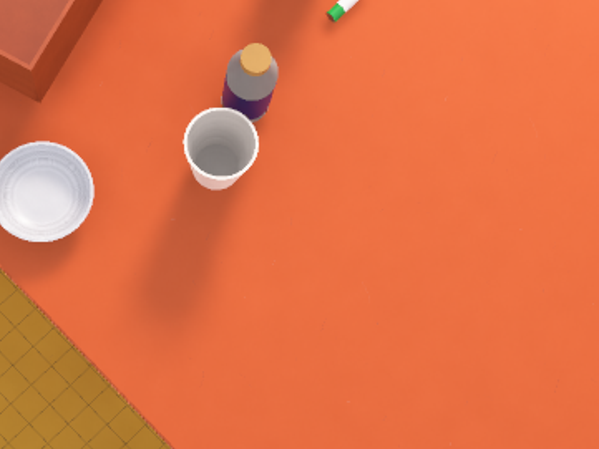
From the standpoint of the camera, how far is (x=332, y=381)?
1473 millimetres

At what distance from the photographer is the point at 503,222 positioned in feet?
4.999

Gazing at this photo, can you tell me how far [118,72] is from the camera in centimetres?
151.0

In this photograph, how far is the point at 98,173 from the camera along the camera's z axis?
1.487 m

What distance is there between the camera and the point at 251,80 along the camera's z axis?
138.7cm

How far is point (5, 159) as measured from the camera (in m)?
1.453
